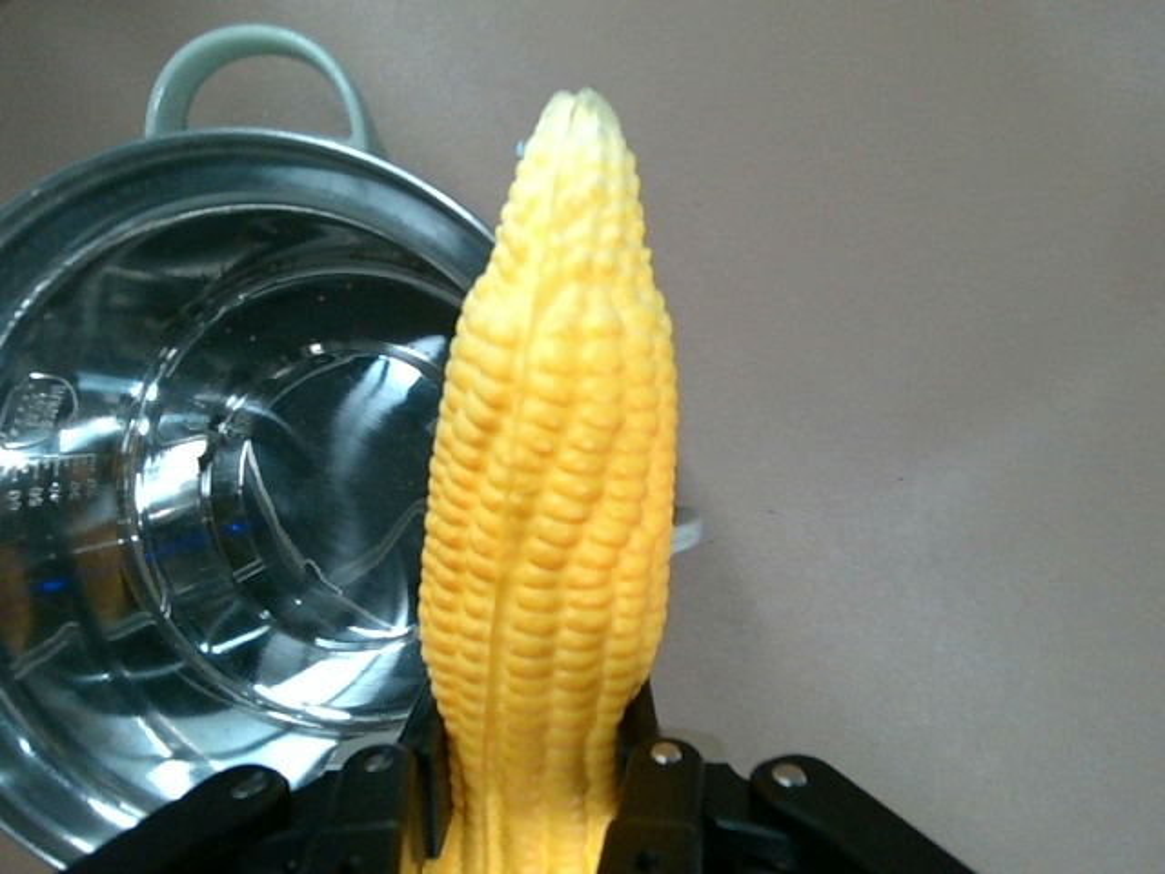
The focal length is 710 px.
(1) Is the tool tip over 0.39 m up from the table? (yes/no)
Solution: No
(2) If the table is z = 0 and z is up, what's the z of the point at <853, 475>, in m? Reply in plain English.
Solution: It's 0.000 m up.
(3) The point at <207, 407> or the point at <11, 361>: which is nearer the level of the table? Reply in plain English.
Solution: The point at <207, 407> is lower.
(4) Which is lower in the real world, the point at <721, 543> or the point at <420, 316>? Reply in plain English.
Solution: The point at <721, 543> is lower.
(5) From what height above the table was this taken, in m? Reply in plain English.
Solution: The camera is at 0.329 m.
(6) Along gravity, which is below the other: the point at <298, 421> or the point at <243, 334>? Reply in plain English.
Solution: The point at <298, 421> is lower.
